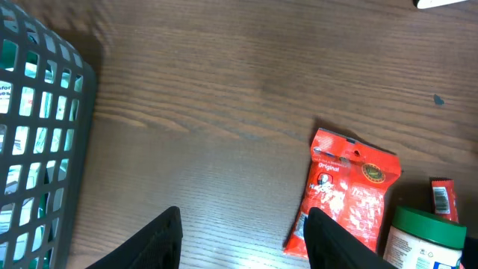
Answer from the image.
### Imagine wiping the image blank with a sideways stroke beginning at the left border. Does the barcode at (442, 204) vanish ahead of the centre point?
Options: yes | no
no

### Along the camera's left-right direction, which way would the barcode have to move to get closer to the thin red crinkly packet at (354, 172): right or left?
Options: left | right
left

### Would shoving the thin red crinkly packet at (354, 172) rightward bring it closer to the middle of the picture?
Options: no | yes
no

